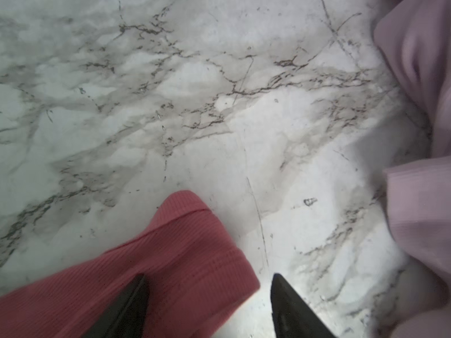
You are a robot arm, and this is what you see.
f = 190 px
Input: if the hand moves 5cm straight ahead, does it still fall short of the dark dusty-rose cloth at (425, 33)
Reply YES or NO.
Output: YES.
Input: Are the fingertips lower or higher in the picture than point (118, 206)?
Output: Lower.
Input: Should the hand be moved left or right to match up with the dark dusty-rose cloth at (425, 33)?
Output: right
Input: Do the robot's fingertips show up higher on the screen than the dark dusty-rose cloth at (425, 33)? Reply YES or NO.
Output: NO.
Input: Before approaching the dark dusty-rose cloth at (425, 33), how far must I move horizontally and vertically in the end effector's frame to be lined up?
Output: 12.9cm to the right; 10.7cm up.
